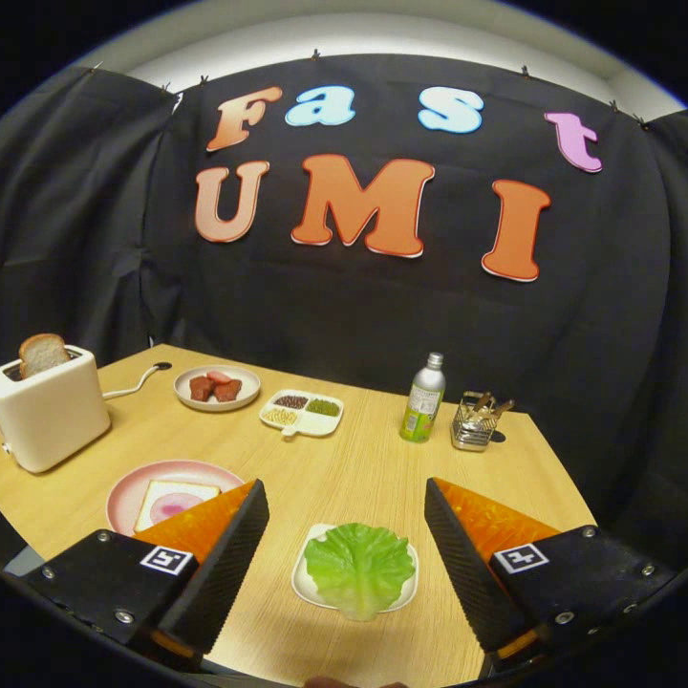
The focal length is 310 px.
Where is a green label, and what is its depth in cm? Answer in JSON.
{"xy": [422, 399], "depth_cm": 56.5}
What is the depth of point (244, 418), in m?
0.614
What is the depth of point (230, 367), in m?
0.802
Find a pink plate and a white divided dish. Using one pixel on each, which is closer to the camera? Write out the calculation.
Pink plate: pixel (132, 492), depth: about 31.4 cm
White divided dish: pixel (302, 414), depth: about 63.4 cm
Depths: 31.4 < 63.4
Closer: pink plate
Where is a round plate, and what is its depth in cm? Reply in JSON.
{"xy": [217, 388], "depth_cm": 68.7}
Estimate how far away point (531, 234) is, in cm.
66.8
